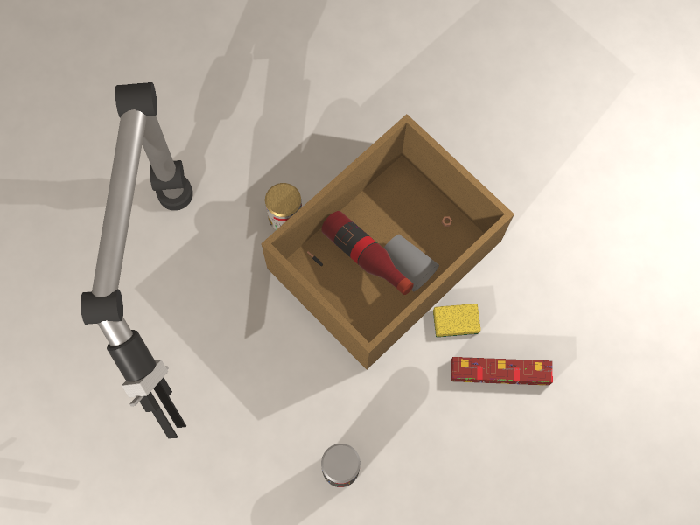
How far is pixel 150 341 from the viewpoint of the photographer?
2027 millimetres

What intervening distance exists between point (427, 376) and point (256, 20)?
90.0 centimetres

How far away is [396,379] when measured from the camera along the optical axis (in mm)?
2009

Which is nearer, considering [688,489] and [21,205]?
[688,489]

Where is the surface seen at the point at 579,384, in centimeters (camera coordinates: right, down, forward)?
(46.8, 24.9, 201.0)

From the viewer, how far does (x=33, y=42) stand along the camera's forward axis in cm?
222.7

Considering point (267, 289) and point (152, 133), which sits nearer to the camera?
point (152, 133)

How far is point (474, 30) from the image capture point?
2.247 metres

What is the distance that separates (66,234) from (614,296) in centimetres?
116.6

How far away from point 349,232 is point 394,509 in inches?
22.06

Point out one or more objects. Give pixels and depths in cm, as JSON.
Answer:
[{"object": "cup", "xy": [410, 261], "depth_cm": 200.5}, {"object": "box", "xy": [501, 371], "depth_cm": 198.0}]

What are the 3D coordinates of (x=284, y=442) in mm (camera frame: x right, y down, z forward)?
(-130, 359, 1970)

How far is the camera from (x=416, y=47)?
87.88 inches

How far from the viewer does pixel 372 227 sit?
210.1cm

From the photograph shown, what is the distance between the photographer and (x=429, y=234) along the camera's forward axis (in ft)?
6.885

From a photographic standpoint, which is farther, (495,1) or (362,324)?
(495,1)

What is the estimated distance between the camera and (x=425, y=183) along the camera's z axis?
2.132 m

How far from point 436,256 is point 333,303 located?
0.783 ft
